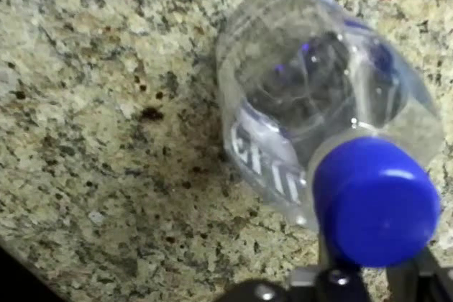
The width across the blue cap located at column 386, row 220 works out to 2.8cm.
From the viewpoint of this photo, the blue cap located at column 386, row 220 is 12.4cm away.
